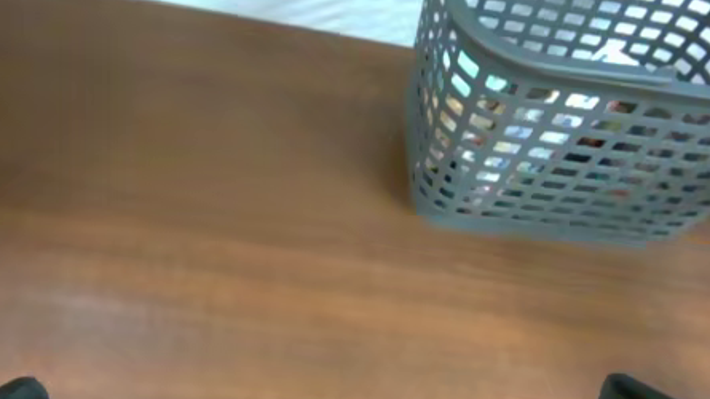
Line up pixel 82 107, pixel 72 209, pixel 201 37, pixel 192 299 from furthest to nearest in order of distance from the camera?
1. pixel 201 37
2. pixel 82 107
3. pixel 72 209
4. pixel 192 299

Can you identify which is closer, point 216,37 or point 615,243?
point 615,243

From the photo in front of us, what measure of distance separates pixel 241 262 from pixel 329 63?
378 millimetres

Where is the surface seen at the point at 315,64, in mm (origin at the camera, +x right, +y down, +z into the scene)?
(-61, -203, 791)

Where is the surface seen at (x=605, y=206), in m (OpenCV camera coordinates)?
(0.279, 0.008, 0.583)

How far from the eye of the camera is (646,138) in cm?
47.8

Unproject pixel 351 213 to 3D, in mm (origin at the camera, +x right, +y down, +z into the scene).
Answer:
(-4, 17, 623)

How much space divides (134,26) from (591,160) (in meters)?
0.647

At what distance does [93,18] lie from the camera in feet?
2.483

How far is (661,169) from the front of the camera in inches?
20.41

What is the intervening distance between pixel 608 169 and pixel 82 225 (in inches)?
21.44

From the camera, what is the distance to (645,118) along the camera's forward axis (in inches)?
17.98

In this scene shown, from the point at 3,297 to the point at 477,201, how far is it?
0.488 metres

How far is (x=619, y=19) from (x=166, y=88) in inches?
23.40

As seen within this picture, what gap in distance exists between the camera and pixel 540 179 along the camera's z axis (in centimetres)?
53.8

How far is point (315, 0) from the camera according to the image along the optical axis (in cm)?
81.0

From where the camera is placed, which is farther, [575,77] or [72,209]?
[72,209]

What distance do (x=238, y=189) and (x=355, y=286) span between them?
182 mm

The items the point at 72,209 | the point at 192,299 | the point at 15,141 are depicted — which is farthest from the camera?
the point at 15,141

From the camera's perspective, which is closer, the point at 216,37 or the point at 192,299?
the point at 192,299

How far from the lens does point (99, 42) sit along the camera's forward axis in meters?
0.727

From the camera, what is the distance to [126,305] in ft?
1.623

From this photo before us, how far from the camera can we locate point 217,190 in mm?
605
